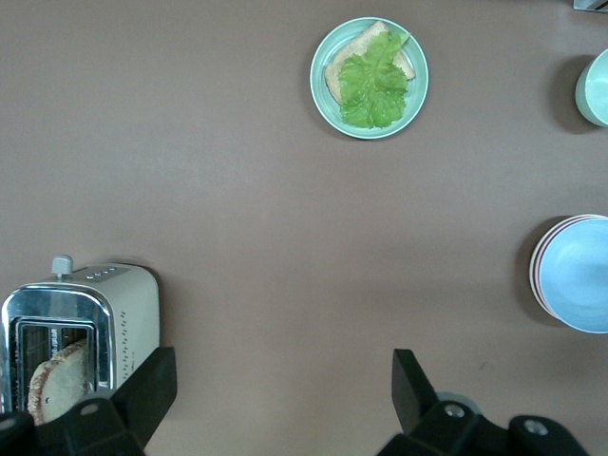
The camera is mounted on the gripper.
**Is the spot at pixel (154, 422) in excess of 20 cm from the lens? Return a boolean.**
false

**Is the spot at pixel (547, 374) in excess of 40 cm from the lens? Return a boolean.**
true

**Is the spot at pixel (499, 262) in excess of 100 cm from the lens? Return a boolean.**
false

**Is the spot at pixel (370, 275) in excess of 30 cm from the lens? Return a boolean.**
true

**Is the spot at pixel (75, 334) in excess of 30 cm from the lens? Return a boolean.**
true

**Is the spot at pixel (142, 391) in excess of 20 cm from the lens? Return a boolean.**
false

